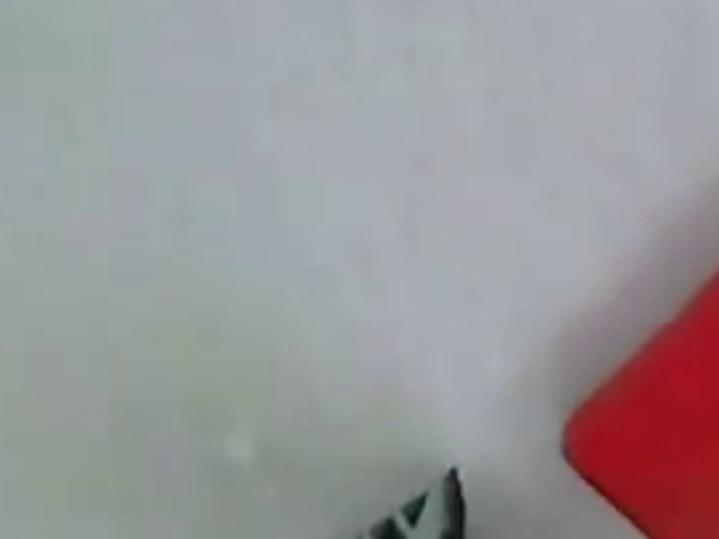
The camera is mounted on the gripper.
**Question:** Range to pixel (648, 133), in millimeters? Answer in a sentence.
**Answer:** It's roughly 111mm from the lens.

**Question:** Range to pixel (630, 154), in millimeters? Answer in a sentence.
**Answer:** It's roughly 112mm from the lens.

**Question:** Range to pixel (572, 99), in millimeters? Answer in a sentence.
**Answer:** It's roughly 111mm from the lens.

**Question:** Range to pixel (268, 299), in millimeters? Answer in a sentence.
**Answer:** It's roughly 122mm from the lens.

